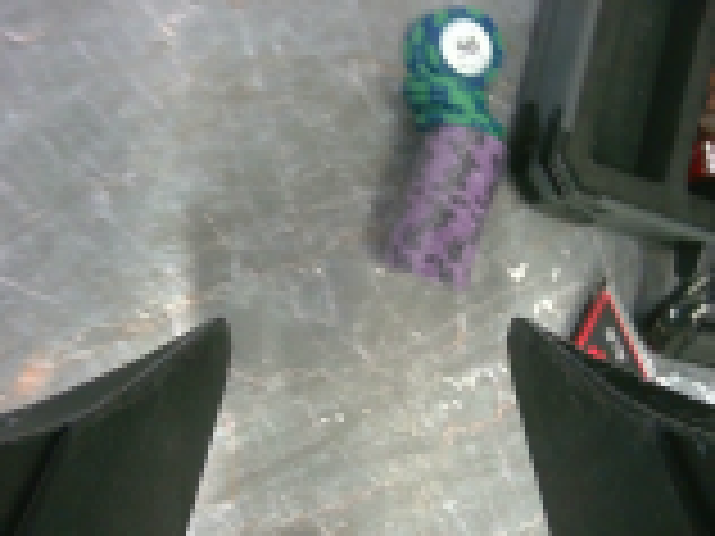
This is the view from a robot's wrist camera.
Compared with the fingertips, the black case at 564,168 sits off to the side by 8.2 cm to the right.
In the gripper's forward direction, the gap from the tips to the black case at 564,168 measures 8.1 cm.
